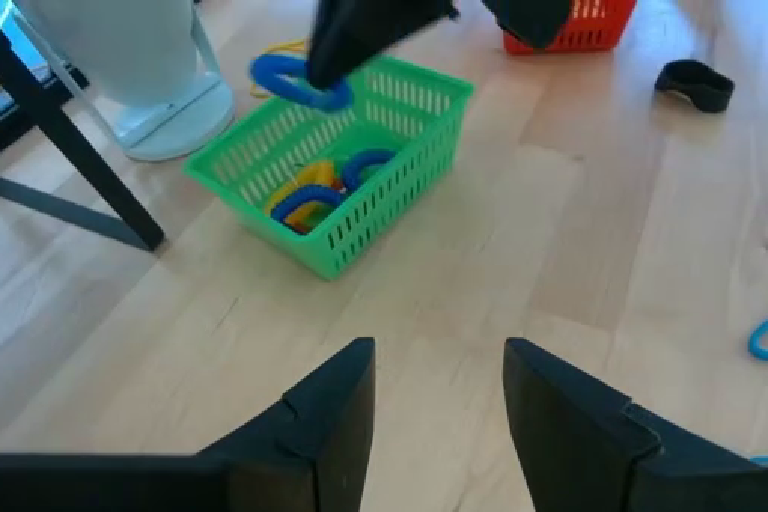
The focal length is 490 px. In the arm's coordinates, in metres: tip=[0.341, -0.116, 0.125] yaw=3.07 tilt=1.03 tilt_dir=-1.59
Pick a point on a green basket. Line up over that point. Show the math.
Green basket: at (404, 118)
Where the gripper would land: (444, 509)
Offset right in the picture ≈ -0.011 m
Offset up in the picture ≈ 0.252 m
Picture right, in the arm's axes = (cos(yaw), sin(yaw)) = (cos(3.07), sin(3.07)) = (-0.997, 0.072)
Picture up, in the arm's axes = (-sin(yaw), cos(yaw)) = (-0.072, -0.997)
Move = offset right × picture right + offset up × picture up = -0.011 × (-0.997, 0.072) + 0.252 × (-0.072, -0.997) = (-0.007, -0.252) m
Target = tip + move = (0.341, -0.116) + (-0.007, -0.252) = (0.334, -0.368) m
Distance to move = √((-0.007)² + (-0.252)²) = 0.252 m
Lined up before moving (within 0.02 m)? 0.252 ≥ 0.02, so no
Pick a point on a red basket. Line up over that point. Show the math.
Red basket: at (594, 27)
Where the gripper would land: (444, 509)
Offset right in the picture ≈ 0.142 m
Offset up in the picture ≈ 0.339 m
Picture right, in the arm's axes = (cos(yaw), sin(yaw)) = (cos(3.07), sin(3.07)) = (-0.997, 0.072)
Picture up, in the arm's axes = (-sin(yaw), cos(yaw)) = (-0.072, -0.997)
Move = offset right × picture right + offset up × picture up = 0.142 × (-0.997, 0.072) + 0.339 × (-0.072, -0.997) = (-0.166, -0.328) m
Target = tip + move = (0.341, -0.116) + (-0.166, -0.328) = (0.175, -0.444) m
Distance to move = √((-0.166)² + (-0.328)²) = 0.368 m
Lined up before moving (within 0.02 m)? 0.368 ≥ 0.02, so no
